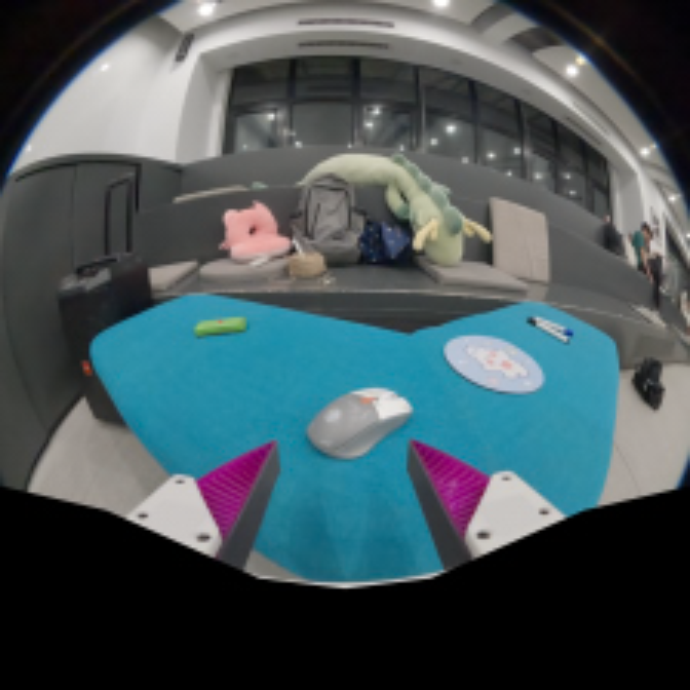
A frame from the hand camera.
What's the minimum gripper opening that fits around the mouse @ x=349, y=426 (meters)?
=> ~0.061 m
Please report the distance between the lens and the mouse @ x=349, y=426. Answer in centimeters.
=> ~26.9 cm
